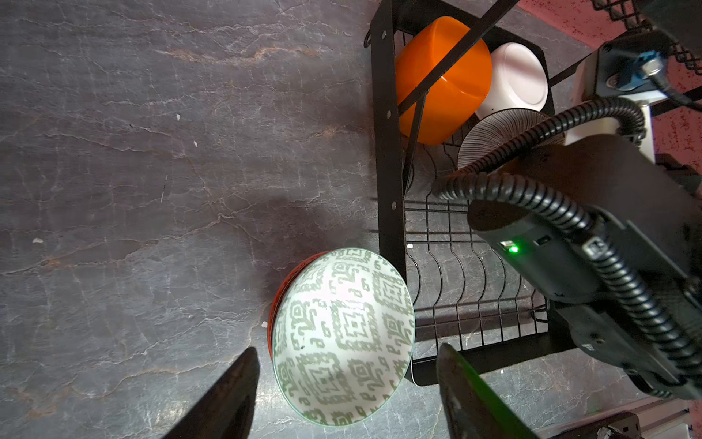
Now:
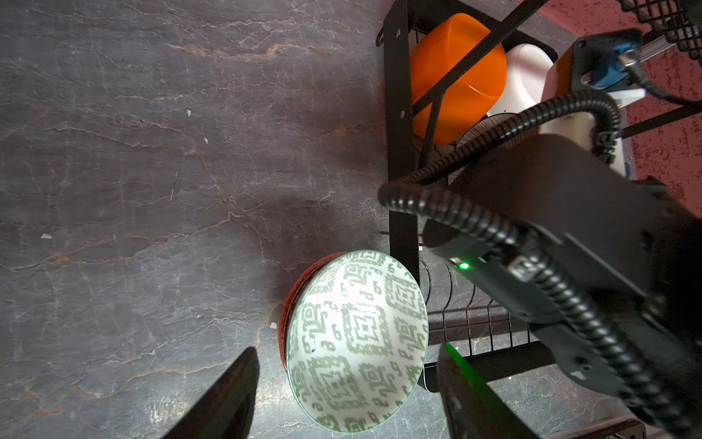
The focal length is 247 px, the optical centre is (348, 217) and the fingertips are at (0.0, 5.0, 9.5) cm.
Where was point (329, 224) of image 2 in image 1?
[319, 224]
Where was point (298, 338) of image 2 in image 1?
[287, 335]
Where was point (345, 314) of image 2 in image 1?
[334, 312]
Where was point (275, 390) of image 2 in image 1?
[266, 388]
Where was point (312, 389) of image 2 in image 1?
[300, 385]
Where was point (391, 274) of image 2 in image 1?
[378, 271]
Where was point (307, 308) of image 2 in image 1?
[295, 306]
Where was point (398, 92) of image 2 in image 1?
[385, 93]
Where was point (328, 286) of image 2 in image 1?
[316, 284]
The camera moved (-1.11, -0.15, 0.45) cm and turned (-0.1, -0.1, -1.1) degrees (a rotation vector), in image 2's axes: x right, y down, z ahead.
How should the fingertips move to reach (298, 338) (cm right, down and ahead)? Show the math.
Match in image 1: (287, 335)
Lens distortion: small
With the camera's turn undone = (287, 335) rotated by (0.1, 0.1, 1.1) degrees = (285, 333)
Shift in x = 285 − 298 = -13 px
Pixels from centre = 285 − 348 = -63 px
Depth = (focal length × move right − pixels from centre × move ahead) / shift = (247 × (-1.11) − (-63) × 0.45) / (-13) = (-274.17 − (-28.35)) / (-13) = -245.82 / (-13) = 18.9 cm
Right of the camera ≈ -3.8 cm
Down from the camera ≈ 8.6 cm
From the fingertips = (right, down, depth) − fingertips = (-3.8, 8.6, 18.9) − (0.0, 5.0, 9.5) = (-3.8, 3.6, 9.4) cm
If I closed now, would that point be between the fingertips? no
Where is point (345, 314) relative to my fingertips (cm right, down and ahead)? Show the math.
Match in image 1: (334, 312)
Lens distortion: small
With the camera's turn undone = (334, 312) rotated by (0.1, 0.1, 1.1) degrees = (333, 311)
Shift in x = 333 − 345 = -12 px
Pixels from centre = 333 − 348 = -15 px
Depth = (focal length × move right − pixels from centre × move ahead) / shift = (247 × (-1.11) − (-15) × 0.45) / (-12) = (-274.17 − (-6.75)) / (-12) = -267.42 / (-12) = 22.3 cm
Right of the camera ≈ -0.3 cm
Down from the camera ≈ 8.2 cm
From the fingertips = (right, down, depth) − fingertips = (-0.3, 8.2, 22.3) − (0.0, 5.0, 9.5) = (-0.3, 3.2, 12.8) cm
If I closed now, would that point be between the fingertips? no
